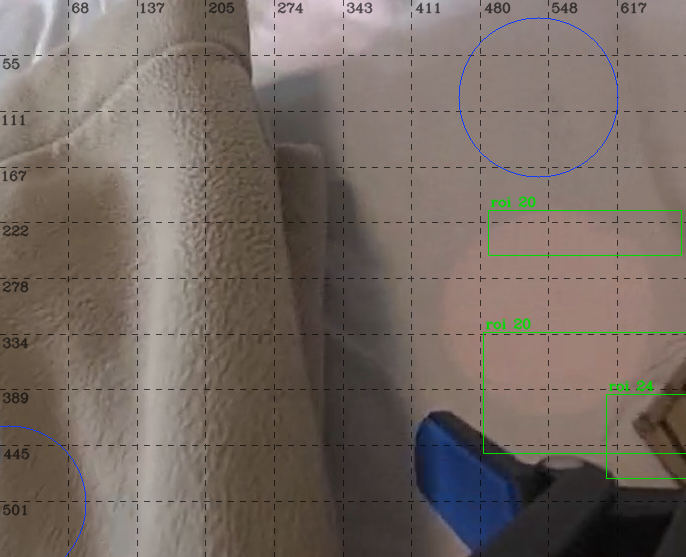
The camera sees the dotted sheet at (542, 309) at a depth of 0.232 meters.
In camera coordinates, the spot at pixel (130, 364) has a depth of 0.197 meters.
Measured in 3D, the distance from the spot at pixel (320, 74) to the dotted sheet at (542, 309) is 0.153 meters.
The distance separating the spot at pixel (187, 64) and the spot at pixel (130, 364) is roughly 0.095 meters.
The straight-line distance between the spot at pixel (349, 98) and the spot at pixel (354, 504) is 0.169 meters.
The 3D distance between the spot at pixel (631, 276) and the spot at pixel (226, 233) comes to 0.133 meters.
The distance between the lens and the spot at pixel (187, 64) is 0.220 meters.
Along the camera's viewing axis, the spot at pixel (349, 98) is 0.306 meters out.
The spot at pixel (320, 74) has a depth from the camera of 0.319 meters.
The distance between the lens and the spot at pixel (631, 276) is 0.225 meters.
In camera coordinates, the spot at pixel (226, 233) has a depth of 0.175 meters.
